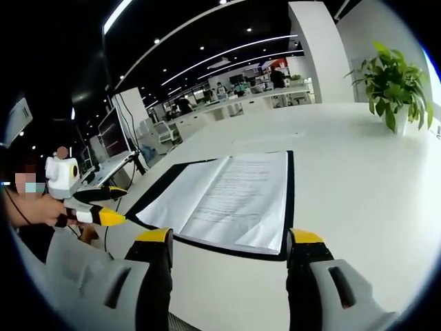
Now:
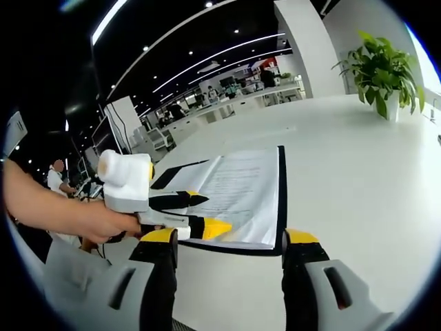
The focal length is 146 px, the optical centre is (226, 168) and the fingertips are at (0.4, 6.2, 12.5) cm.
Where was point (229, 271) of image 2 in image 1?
[233, 271]
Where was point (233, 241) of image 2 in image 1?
[239, 244]
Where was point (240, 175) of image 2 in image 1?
[249, 178]
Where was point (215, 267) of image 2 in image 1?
[219, 267]
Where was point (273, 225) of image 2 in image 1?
[280, 230]
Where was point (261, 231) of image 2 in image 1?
[268, 236]
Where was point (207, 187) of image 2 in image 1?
[214, 187]
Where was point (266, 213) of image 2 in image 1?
[273, 218]
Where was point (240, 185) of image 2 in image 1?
[249, 188]
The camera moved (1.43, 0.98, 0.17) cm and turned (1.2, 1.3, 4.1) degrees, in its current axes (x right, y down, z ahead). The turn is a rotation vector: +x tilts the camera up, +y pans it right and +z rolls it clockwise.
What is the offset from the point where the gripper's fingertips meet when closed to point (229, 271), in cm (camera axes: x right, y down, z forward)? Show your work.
Match in image 1: (233, 271)
Lens distortion: too large to triangulate
Estimated depth ≈ 16.4 cm
Right of the camera ≈ 0.5 cm
Down from the camera ≈ 14.1 cm
From the fingertips = (right, down, depth) - fingertips = (0.5, 14.1, 16.4) - (0.4, 6.2, 12.5) = (0.1, 7.9, 3.9) cm
Between the fingers? no
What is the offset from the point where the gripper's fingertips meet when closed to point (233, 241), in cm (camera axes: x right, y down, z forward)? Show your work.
Match in image 1: (239, 244)
Lens distortion: small
With the camera's turn undone = (239, 244) rotated by (-1.2, -1.3, -4.1) degrees = (241, 247)
Parallax in x = 241 - 233 = 8 px, too small to triangulate
Estimated depth ≈ 19.3 cm
Right of the camera ≈ 1.0 cm
Down from the camera ≈ 10.5 cm
From the fingertips = (right, down, depth) - fingertips = (1.0, 10.5, 19.3) - (0.4, 6.2, 12.5) = (0.6, 4.3, 6.8) cm
Between the fingers? no
